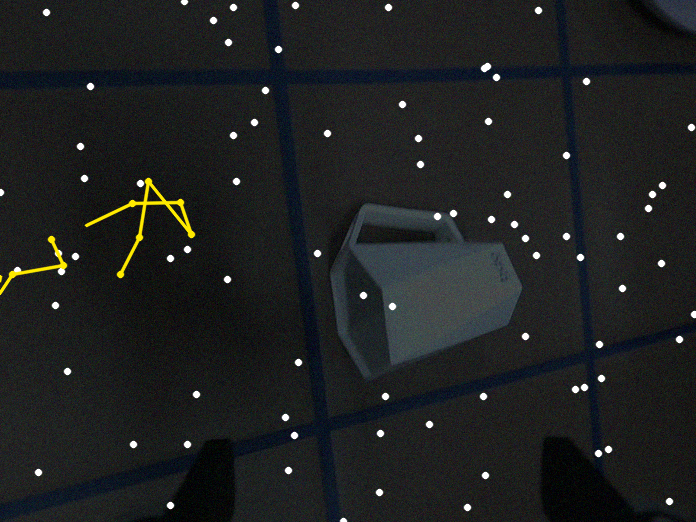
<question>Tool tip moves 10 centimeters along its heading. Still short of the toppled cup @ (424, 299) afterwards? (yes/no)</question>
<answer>yes</answer>
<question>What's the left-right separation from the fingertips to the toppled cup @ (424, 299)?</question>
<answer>right 3.1 centimeters</answer>
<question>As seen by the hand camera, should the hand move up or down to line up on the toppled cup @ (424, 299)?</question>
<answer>up</answer>
